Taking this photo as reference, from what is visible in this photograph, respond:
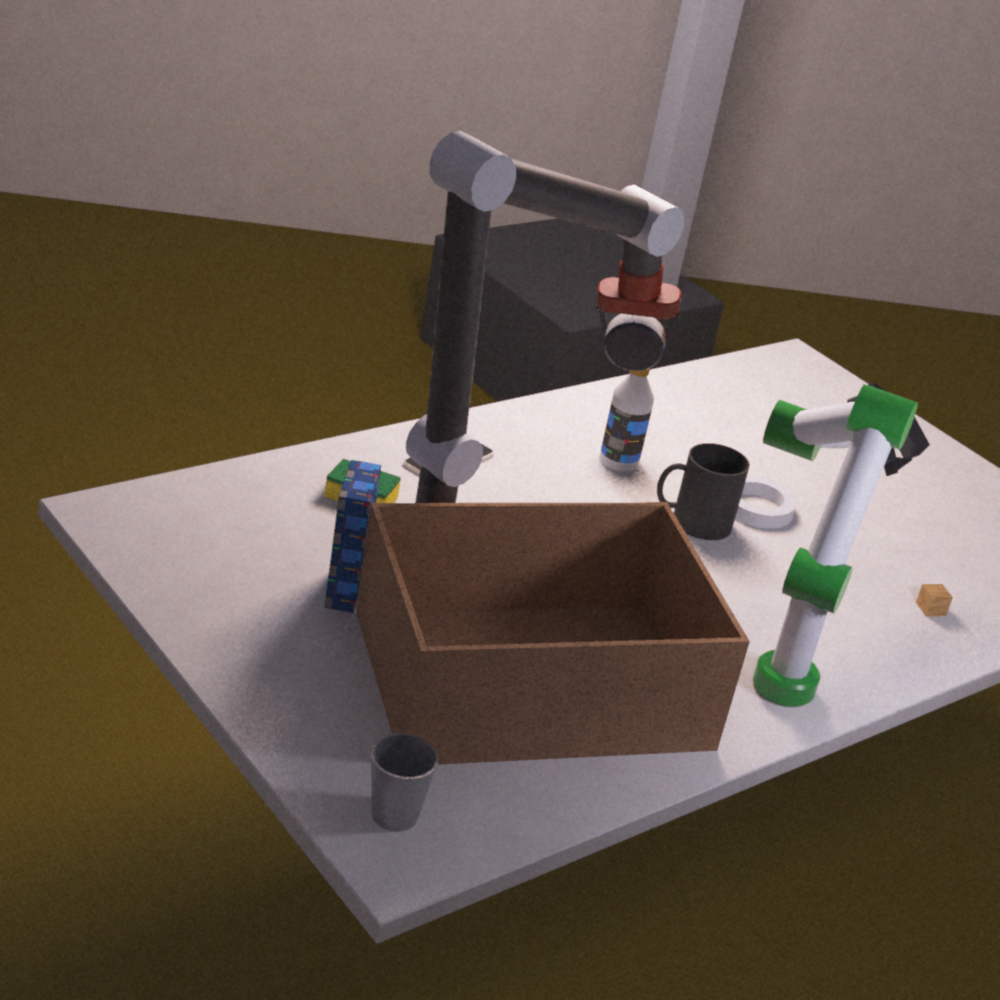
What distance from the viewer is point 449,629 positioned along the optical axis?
2.19 m

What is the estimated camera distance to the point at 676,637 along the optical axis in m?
2.17

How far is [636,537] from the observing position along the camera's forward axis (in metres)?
2.23

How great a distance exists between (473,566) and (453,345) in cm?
29.9

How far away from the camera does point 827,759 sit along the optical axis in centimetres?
324.2

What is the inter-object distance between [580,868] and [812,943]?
40.7cm

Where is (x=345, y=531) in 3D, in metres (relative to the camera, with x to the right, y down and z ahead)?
(-0.195, 0.040, 2.126)

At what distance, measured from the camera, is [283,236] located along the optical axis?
192.56 inches

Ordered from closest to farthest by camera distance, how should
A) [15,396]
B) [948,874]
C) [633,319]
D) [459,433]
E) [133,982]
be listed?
[459,433] → [633,319] → [133,982] → [948,874] → [15,396]

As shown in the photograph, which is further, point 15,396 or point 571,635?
point 15,396

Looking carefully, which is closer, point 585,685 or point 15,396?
point 585,685

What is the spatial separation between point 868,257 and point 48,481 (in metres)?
2.67

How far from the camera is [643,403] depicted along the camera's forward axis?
100.58 inches

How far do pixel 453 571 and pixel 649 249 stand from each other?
1.631 ft

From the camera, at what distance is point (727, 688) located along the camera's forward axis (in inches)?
79.40

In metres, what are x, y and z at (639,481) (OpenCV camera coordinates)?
(0.216, -0.029, 2.597)

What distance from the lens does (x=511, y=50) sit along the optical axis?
4.71 m
